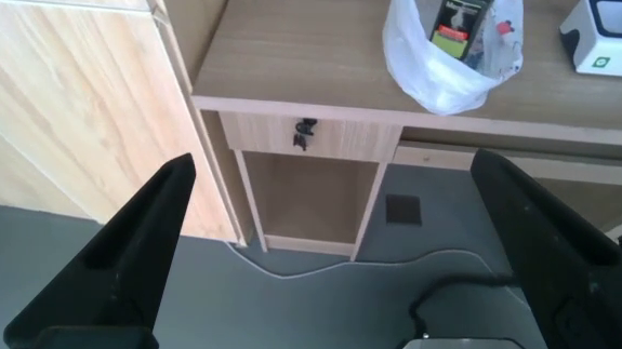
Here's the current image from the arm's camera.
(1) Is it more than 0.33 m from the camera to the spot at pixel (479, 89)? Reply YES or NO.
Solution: YES
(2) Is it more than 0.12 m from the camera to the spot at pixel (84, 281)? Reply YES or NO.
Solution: NO
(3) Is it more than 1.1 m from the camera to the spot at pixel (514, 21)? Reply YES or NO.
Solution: NO
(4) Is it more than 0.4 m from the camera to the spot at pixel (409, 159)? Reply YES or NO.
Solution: YES
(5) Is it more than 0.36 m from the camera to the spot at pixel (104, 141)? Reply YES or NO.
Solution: YES
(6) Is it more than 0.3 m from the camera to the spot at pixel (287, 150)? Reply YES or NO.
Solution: YES
